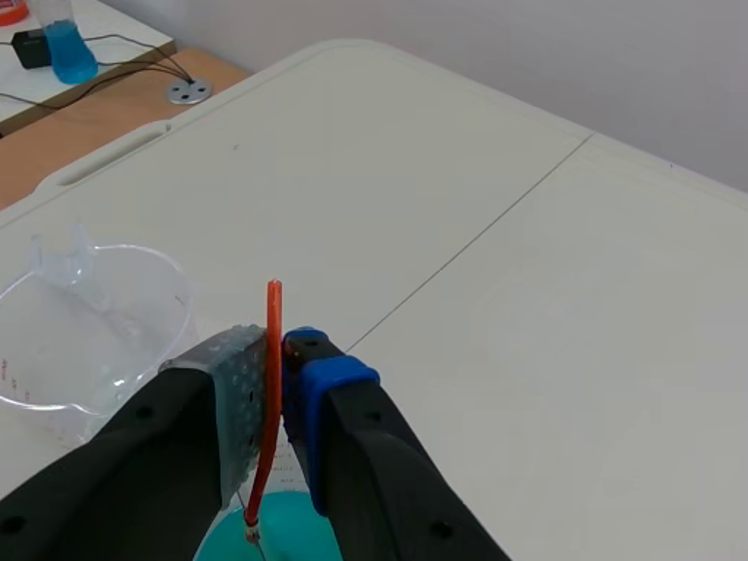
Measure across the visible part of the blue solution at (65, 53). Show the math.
Actual size: about 5.8 cm
Opposite edges: (52, 60), (84, 44)
Apparent size = sqrt((84 - 52)^2 + (60 - 44)^2) = 36 px
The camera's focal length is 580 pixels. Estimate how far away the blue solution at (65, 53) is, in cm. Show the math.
Depth = focal length * actual size / apparent size = 580 * 5.8 / 36 = 93.4 cm
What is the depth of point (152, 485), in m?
0.082
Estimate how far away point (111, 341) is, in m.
0.339
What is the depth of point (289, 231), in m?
0.398
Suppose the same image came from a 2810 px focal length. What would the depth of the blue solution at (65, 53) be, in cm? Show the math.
Depth = focal length * actual size / apparent size = 2810 * 5.8 / 36 = 452.7 cm
